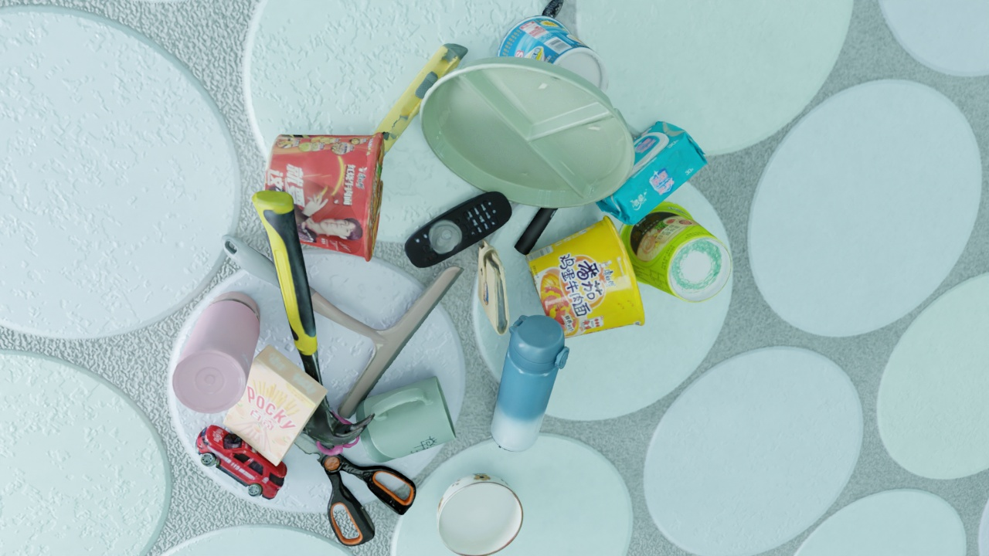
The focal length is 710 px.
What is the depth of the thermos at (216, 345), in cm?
74.0
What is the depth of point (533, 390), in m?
0.81
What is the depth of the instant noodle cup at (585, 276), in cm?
84.2
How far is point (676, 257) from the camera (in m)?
0.80
